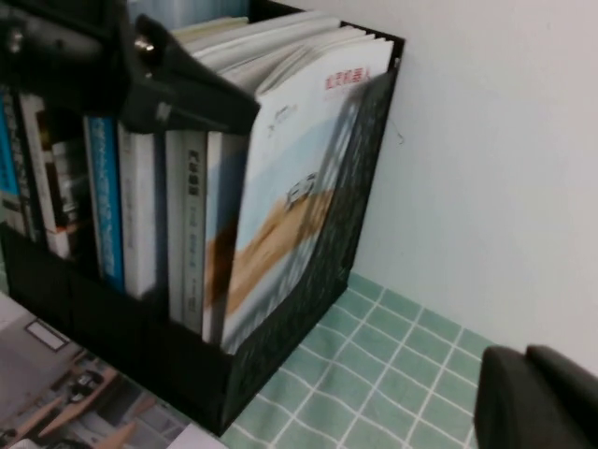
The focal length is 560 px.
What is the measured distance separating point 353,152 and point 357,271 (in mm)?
241

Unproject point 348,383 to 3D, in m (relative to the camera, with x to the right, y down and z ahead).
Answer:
(0.056, 0.151, 0.561)

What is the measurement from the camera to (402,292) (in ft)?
2.18

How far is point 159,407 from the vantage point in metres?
0.50

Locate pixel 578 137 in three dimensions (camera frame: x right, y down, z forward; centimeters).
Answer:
(23.9, -7.8, 47.5)

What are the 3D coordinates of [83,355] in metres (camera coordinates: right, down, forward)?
(-0.192, 0.115, 0.525)

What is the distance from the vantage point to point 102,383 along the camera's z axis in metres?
0.51

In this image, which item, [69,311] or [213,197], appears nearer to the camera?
[213,197]

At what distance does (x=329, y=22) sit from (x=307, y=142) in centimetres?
11.2

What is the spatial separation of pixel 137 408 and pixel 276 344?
0.432ft

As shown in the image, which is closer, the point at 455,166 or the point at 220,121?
the point at 220,121

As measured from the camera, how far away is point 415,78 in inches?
20.12

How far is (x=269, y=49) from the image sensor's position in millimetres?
387

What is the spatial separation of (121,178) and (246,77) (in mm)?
116

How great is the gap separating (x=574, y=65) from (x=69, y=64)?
375 mm

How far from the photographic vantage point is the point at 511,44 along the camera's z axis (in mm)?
459

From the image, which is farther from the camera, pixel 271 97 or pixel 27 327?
pixel 27 327

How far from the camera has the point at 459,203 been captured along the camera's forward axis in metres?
0.56

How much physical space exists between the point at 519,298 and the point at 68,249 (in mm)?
442

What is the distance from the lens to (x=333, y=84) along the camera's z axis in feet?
1.34

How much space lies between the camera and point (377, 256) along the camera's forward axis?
65.6 cm
